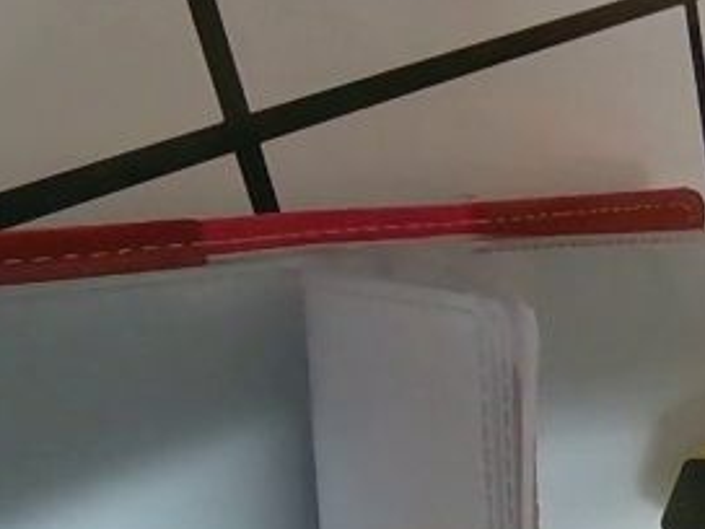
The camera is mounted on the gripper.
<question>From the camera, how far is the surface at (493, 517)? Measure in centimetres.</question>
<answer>11.0 centimeters</answer>
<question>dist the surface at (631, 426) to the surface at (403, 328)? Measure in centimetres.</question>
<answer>5.7 centimeters</answer>
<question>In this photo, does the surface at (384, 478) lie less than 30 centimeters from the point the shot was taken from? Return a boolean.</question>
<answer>true</answer>
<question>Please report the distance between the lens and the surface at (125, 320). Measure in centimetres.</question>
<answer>12.0 centimeters</answer>
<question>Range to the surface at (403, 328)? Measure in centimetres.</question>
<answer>11.9 centimeters</answer>
